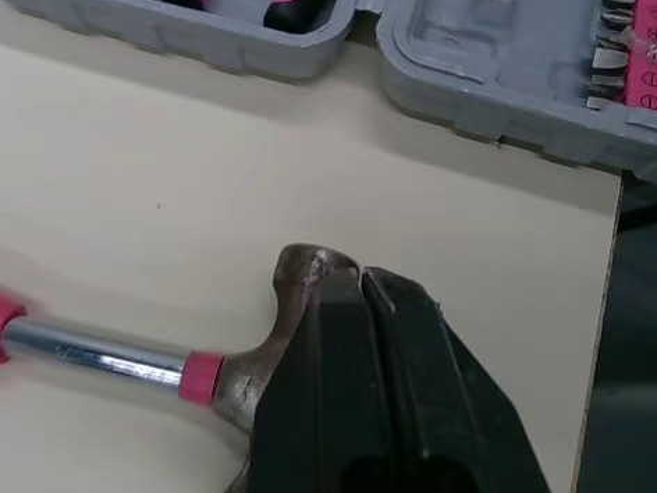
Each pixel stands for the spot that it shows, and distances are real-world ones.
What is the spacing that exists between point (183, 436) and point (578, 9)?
0.168m

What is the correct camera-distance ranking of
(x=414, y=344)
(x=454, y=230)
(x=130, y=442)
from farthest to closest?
1. (x=454, y=230)
2. (x=130, y=442)
3. (x=414, y=344)

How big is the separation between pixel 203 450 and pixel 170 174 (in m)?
0.074

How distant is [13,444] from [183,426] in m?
0.040

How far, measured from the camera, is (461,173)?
0.511 feet

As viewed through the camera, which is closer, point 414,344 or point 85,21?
point 414,344

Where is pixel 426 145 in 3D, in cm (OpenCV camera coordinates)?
(2.8, -2.9, 15.8)

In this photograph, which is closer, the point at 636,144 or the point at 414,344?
the point at 414,344

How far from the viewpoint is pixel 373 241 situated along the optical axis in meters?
0.148

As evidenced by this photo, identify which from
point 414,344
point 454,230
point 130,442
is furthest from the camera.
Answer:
point 454,230

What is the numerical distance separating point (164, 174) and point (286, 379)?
101 millimetres

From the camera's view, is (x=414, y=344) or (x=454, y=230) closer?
(x=414, y=344)

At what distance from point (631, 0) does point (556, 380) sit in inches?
4.36

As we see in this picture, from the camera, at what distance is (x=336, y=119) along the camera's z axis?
160 mm

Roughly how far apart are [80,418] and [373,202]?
0.092 metres

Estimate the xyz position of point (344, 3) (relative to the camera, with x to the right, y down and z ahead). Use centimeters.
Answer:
(0.4, -6.6, 14.7)

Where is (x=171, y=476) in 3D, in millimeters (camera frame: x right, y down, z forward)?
(-36, 53, 126)

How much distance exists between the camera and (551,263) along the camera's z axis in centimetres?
14.8

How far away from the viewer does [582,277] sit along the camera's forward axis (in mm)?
147

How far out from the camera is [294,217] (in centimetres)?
15.0

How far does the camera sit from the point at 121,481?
0.125m

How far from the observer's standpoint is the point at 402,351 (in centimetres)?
6.8

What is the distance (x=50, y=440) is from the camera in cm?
12.7
